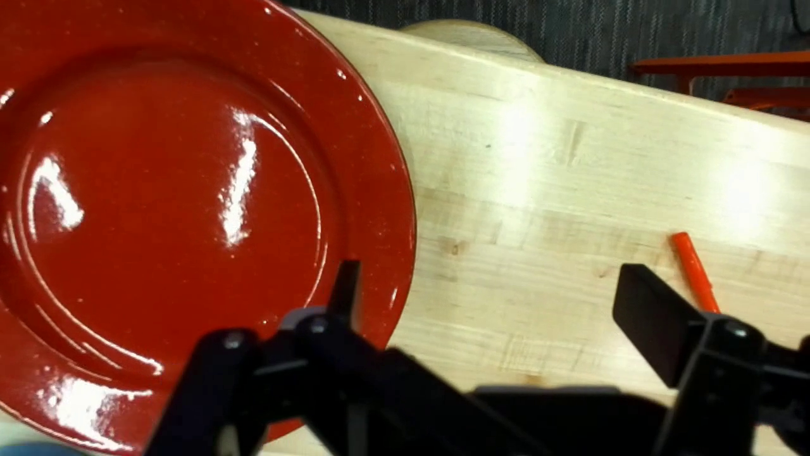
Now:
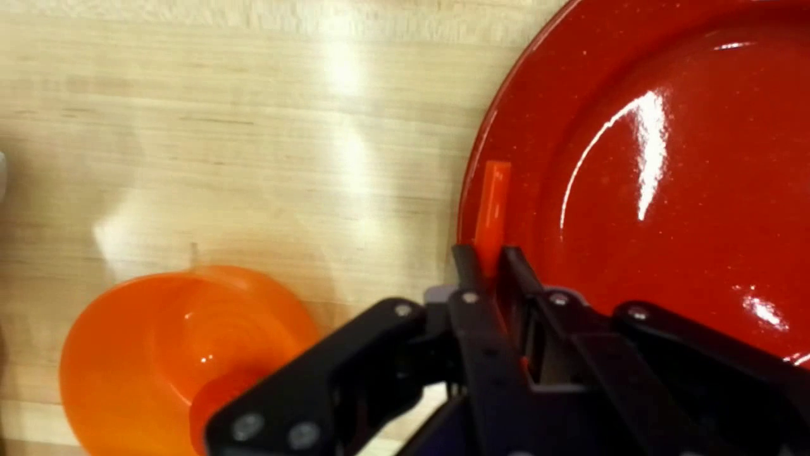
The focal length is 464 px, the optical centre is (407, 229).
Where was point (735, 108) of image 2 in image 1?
[165, 129]
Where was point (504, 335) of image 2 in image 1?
on the gripper
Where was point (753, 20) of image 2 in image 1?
[160, 55]
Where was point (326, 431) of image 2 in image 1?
on the gripper
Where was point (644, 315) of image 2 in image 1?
on the gripper
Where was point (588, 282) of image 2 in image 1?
[55, 272]
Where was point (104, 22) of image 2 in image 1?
out of view
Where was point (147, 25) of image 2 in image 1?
out of view
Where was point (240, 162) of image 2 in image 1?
out of view
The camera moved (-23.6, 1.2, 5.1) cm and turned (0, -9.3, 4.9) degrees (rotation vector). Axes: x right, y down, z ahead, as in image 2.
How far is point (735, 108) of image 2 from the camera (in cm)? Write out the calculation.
Match in image 1: (165, 129)
Lens distortion: small
With the camera's turn undone = (165, 129) rotated by (0, 9.3, -4.9) degrees = (247, 152)
Disparity in x = 247 − 735 = -488 px
Pixels from centre = 247 − 407 = -160 px
Depth = (focal length × move right − pixels from centre × move ahead) / disparity = (464 × (-23.6) − (-160) × 5.1) / (-488) = (-10950.4 − (-816)) / (-488) = -10134.4 / (-488) = 20.8 cm
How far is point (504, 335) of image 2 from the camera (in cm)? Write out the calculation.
Match in image 1: it moves with the camera, so can't triangulate
Depth by eye ≈ 10.2 cm
